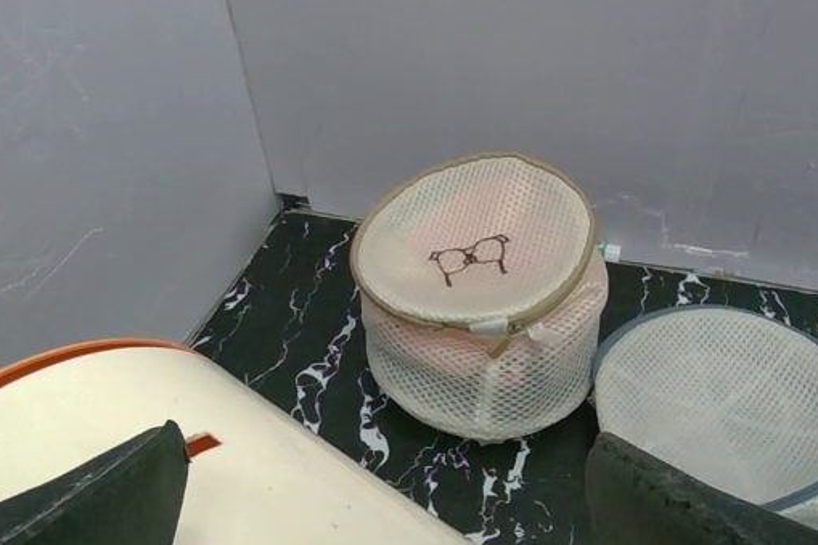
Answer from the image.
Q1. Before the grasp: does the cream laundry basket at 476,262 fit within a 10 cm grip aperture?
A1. Nope.

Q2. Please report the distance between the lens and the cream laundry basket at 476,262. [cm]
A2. Approx. 47 cm.

